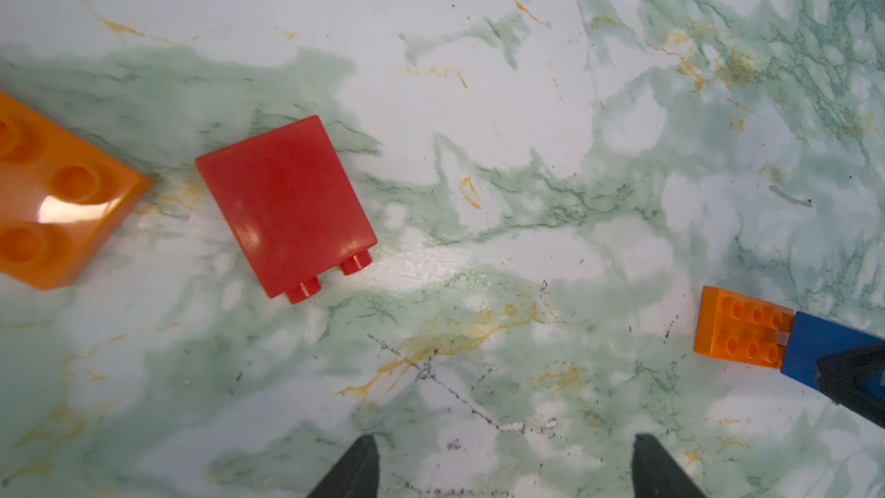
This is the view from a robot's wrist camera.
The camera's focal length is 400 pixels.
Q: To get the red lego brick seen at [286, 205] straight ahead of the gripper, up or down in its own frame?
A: Move up.
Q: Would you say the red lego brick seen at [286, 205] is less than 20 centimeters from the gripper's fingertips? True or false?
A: True.
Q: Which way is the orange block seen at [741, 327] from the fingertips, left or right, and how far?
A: Around 12.2 centimeters right.
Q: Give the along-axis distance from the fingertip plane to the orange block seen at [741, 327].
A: 9.5 centimeters.
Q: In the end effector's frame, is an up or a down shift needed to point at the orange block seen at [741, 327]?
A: The gripper should go down.
